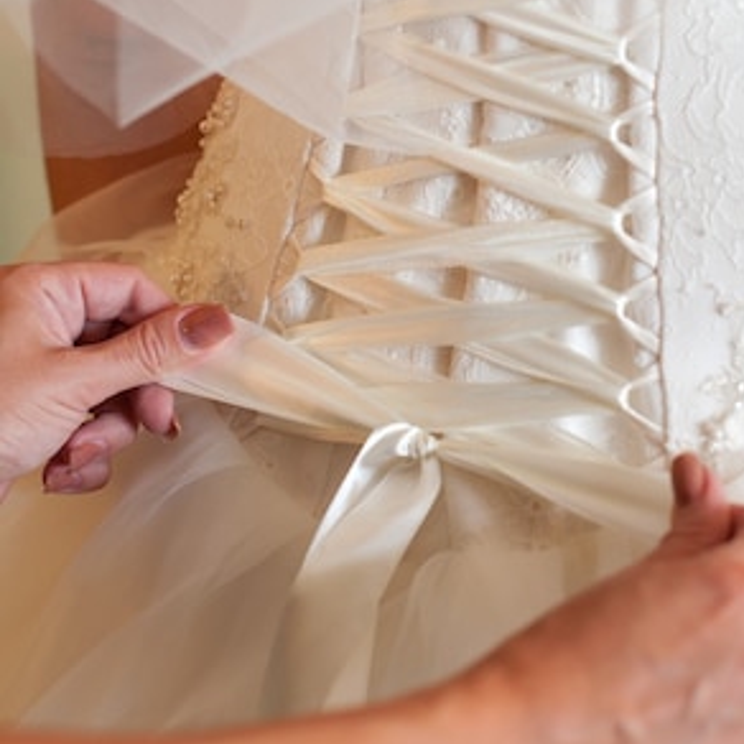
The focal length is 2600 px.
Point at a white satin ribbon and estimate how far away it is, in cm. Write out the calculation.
Location: (398, 490)
Edge pixels: (179, 388), (658, 470)
Size in the image = √((658 - 179)² + (470 - 388)²) = 486 px
Actual size ≈ 15.0 cm
Distance = focal length × actual size / size in the image = 2600 × 15.0 / 486 = 80.2 cm
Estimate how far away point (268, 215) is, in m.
0.867
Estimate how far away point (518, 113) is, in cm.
82.7
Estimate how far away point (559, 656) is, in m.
0.671
